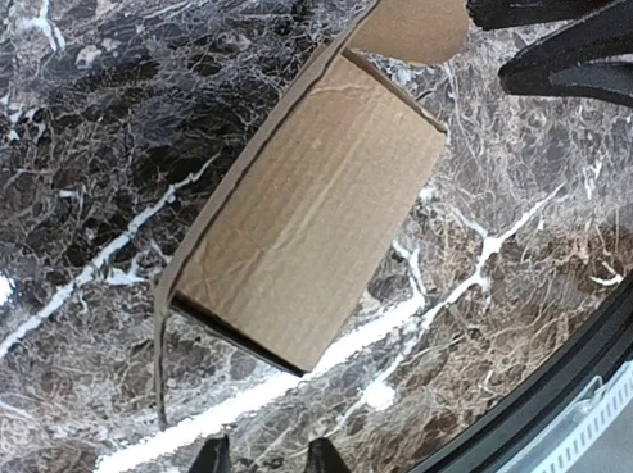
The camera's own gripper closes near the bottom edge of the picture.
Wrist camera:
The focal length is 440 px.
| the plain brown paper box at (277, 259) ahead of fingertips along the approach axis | 6.4 cm |
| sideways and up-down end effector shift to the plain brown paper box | Right: 0.2 cm and up: 1.8 cm |
